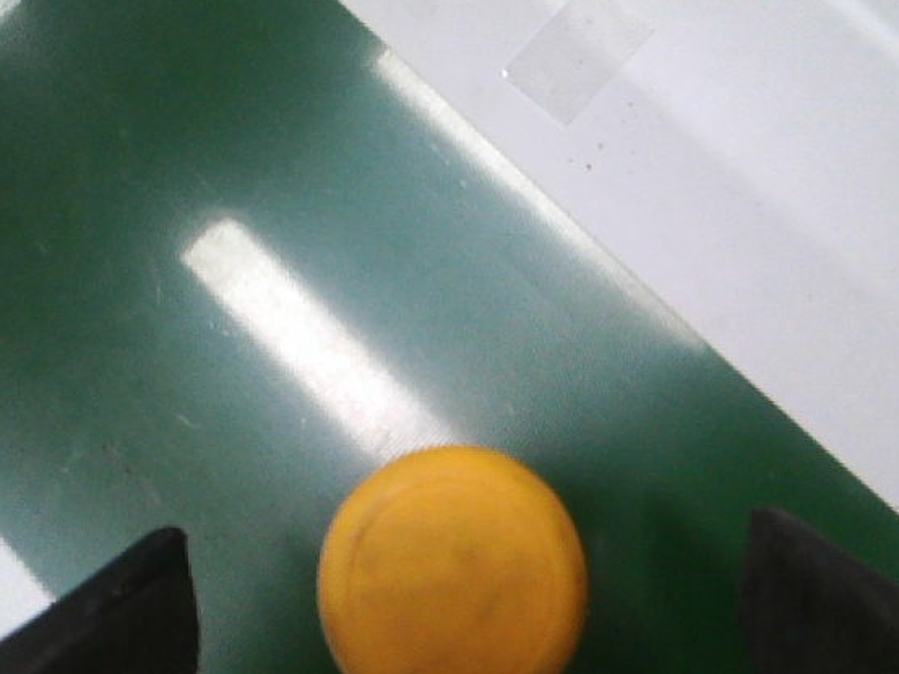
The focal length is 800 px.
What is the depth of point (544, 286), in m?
0.194
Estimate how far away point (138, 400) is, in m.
0.191
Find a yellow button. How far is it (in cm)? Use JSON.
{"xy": [453, 583], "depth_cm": 12.4}
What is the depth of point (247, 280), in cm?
19.6
